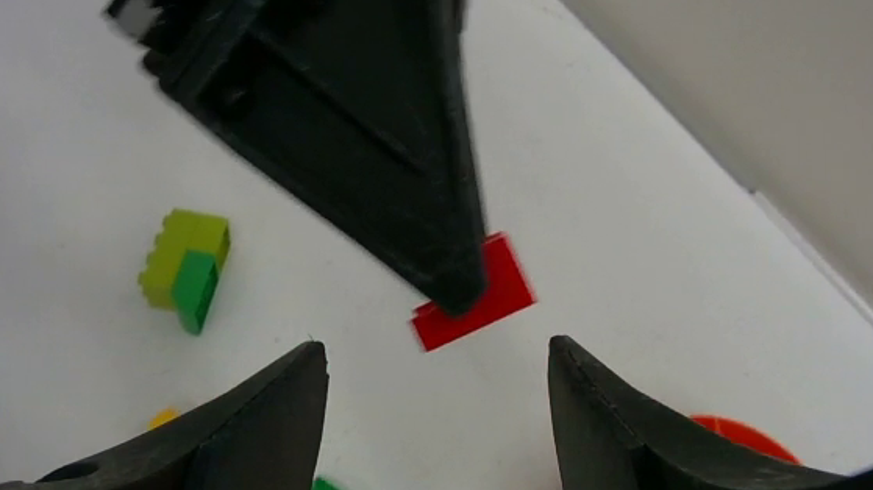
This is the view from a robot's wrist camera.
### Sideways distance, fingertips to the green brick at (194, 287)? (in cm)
The sideways correction needed to align the end effector with the green brick at (194, 287) is 16.5 centimetres left.

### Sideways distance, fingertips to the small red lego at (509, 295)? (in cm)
The sideways correction needed to align the end effector with the small red lego at (509, 295) is 1.8 centimetres right.

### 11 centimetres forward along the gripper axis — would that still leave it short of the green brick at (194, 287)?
yep

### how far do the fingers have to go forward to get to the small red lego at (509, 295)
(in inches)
The remaining forward travel before the fingers are even with the small red lego at (509, 295) is 0.6 inches.

